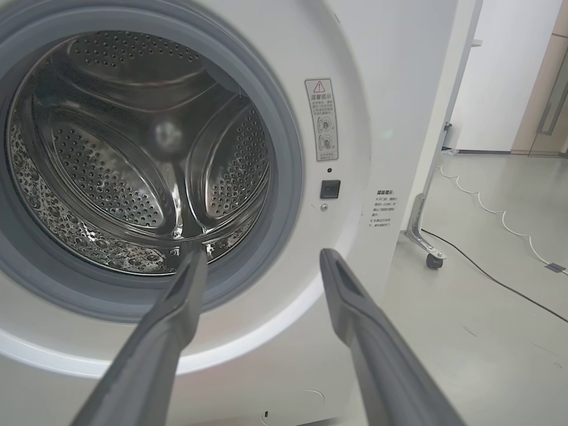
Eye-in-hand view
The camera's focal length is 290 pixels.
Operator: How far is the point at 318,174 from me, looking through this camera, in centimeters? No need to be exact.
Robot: The camera is 31 centimeters from the point at 318,174.
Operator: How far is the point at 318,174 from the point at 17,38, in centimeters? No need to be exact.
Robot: It comes to 27 centimeters.
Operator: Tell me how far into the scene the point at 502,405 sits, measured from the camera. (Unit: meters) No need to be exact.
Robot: 0.64 meters, roughly.
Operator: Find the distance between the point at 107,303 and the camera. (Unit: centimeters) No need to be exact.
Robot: I'd estimate 30 centimeters.
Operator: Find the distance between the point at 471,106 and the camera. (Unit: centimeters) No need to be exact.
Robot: It's roughly 275 centimeters from the lens.
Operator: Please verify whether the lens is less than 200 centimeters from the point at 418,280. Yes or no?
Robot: yes
